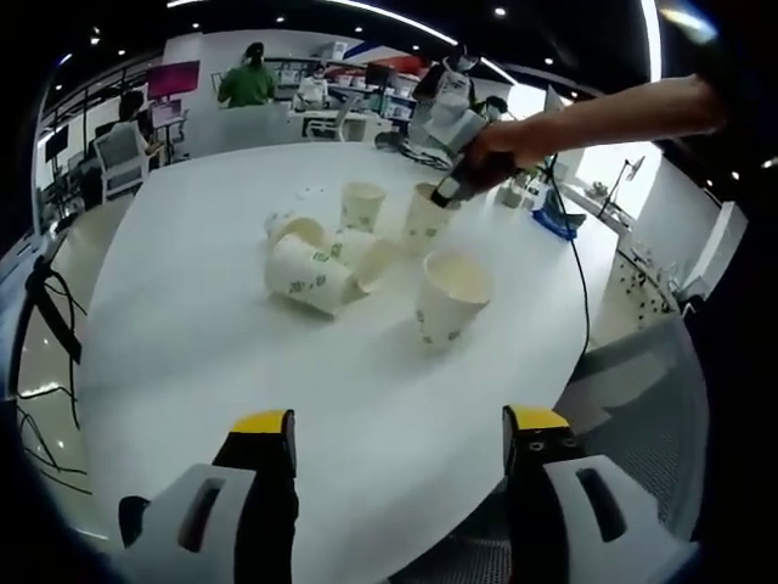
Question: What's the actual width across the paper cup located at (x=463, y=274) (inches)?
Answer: 2.4 in.

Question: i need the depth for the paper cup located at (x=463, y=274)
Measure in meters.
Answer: 0.257 m.

